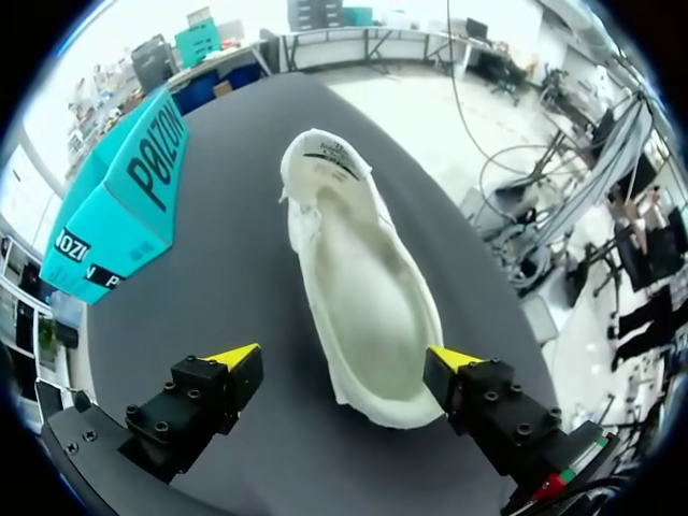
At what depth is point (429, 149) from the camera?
1475 millimetres

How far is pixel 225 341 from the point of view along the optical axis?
8.46 inches

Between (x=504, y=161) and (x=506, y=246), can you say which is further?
(x=504, y=161)

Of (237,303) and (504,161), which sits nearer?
(237,303)

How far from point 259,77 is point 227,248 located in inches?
97.47

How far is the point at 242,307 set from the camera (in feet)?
0.76

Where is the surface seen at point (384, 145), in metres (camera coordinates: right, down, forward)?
(0.065, -0.195, 0.336)

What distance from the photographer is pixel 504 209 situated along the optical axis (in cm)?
78.9

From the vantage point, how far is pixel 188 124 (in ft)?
1.45

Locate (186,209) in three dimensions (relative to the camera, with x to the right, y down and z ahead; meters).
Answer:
(-0.259, -0.089, 0.298)

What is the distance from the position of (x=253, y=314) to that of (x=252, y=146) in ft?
1.00

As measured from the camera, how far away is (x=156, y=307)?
230mm

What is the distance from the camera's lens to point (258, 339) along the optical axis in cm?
21.6

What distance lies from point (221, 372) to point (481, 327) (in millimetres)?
245

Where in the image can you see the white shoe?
(366, 291)

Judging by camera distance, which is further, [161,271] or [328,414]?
[161,271]

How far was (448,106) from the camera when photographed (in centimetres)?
180.6

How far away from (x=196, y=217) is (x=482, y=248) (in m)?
0.41
